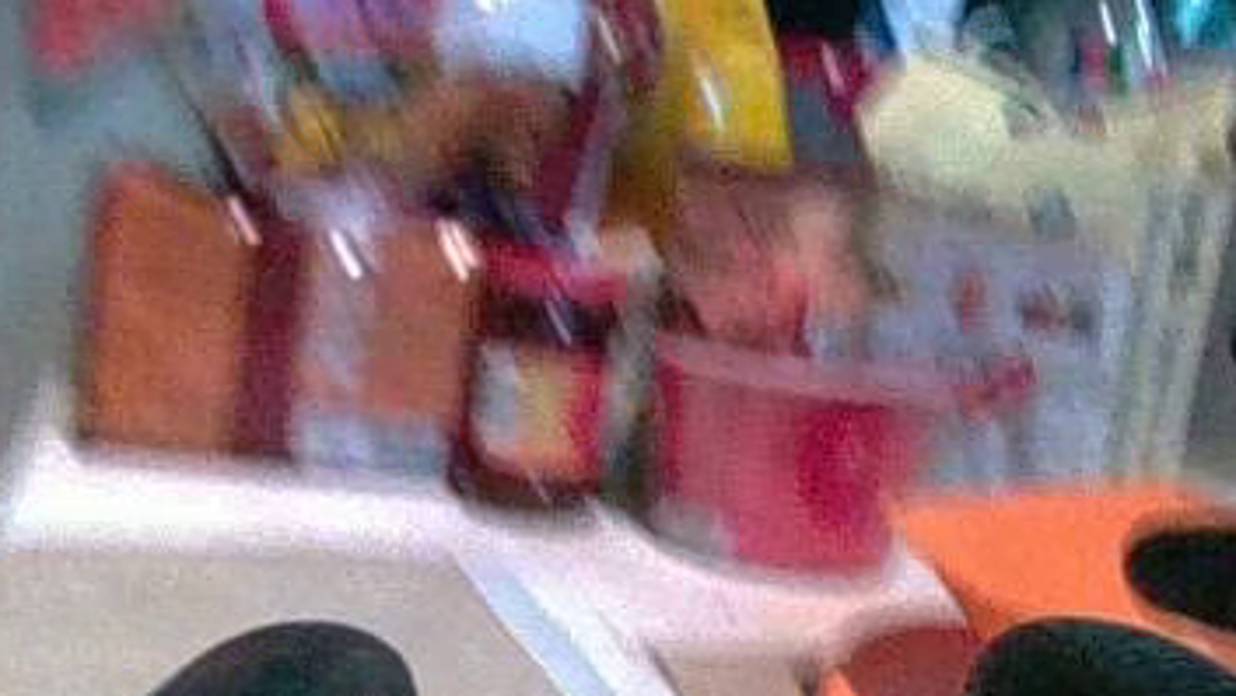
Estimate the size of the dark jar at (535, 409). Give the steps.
Real size ≈ 10.5 cm
Edge pixels: (521, 510), (559, 254)
Size in pixels = √((559 - 521)² + (510 - 254)²) = 259 px
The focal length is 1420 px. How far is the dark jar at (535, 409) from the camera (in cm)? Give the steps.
Depth = focal length × real size / size in pixels = 1420 × 10.5 / 259 = 57.6 cm
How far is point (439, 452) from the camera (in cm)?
60.2
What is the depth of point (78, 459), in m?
0.565
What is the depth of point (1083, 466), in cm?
60.2
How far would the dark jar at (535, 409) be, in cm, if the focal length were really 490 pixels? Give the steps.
Depth = focal length × real size / size in pixels = 490 × 10.5 / 259 = 19.9 cm
